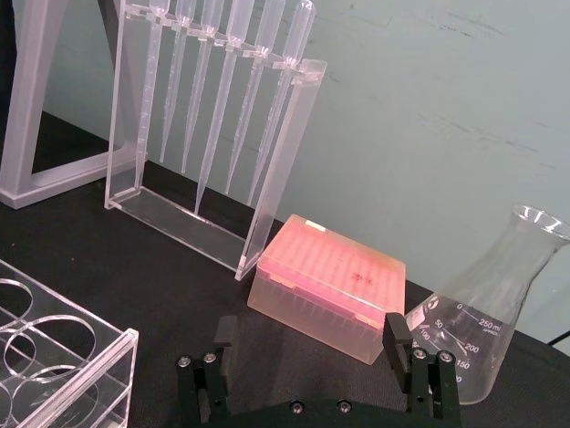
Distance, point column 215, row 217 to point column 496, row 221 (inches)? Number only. 20.2
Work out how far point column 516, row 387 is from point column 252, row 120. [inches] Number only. 23.0
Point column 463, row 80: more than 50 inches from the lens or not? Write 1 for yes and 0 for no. 0
